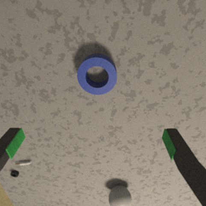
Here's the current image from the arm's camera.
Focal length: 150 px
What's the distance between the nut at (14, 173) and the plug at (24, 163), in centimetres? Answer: 5.1 centimetres
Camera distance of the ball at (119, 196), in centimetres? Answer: 34.4 centimetres
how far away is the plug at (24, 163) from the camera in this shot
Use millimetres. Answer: 335 millimetres
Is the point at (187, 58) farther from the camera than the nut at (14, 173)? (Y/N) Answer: N
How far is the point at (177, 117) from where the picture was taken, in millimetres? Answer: 258 millimetres
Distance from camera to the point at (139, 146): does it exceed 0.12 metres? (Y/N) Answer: Y
